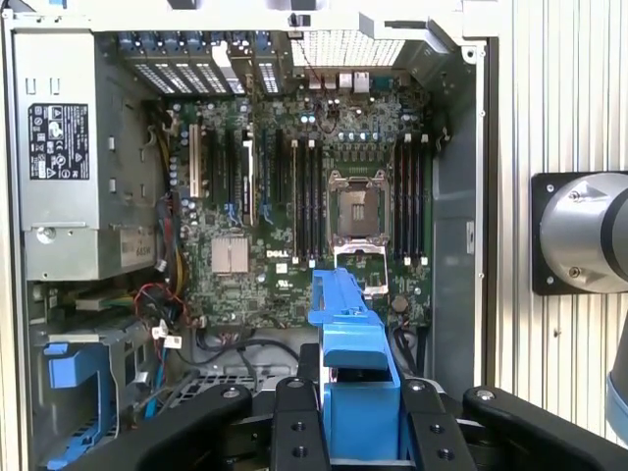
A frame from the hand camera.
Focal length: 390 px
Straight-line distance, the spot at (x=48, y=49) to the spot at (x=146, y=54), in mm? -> 78
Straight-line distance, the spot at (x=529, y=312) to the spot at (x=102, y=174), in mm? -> 530
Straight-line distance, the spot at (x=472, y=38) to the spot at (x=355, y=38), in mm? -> 99
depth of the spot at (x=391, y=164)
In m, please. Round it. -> 0.48
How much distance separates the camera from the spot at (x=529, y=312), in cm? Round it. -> 52
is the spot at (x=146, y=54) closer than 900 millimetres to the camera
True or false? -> True.
